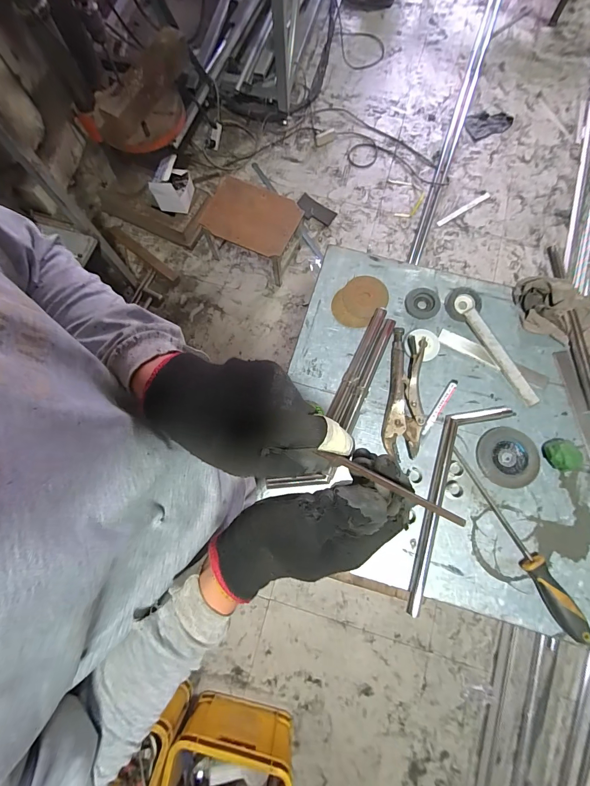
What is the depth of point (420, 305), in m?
0.609
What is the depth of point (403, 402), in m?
0.557
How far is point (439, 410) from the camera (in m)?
0.562
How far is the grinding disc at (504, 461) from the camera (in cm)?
54.6
